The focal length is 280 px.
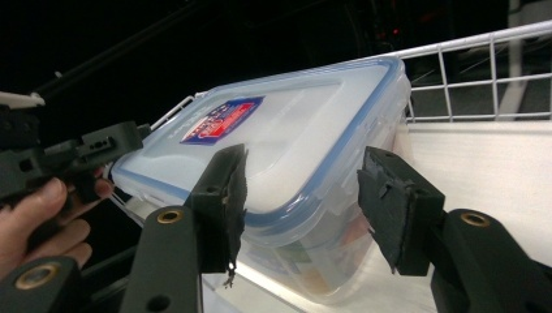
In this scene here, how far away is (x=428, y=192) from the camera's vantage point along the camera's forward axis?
69mm

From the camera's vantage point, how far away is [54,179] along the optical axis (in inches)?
8.72

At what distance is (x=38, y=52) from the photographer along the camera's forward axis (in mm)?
900

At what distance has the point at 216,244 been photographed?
7.2cm

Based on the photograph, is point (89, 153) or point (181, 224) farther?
point (89, 153)

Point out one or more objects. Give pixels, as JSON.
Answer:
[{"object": "container", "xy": [293, 131]}]

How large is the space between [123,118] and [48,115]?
0.226 meters

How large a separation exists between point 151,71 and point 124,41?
138mm

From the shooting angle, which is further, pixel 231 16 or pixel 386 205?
pixel 231 16

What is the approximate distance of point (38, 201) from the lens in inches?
8.38

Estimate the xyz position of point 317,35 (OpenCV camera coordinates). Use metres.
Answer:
(0.191, -0.552, 1.298)

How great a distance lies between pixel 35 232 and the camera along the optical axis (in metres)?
0.231

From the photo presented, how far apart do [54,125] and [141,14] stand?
1.701 ft

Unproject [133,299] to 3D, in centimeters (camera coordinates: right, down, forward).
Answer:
(-2.4, 2.4, 4.7)

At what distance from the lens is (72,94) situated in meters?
0.960

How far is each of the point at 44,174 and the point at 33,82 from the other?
0.958m

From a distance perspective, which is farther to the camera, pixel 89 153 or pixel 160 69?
pixel 160 69

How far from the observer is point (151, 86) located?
114.2 centimetres
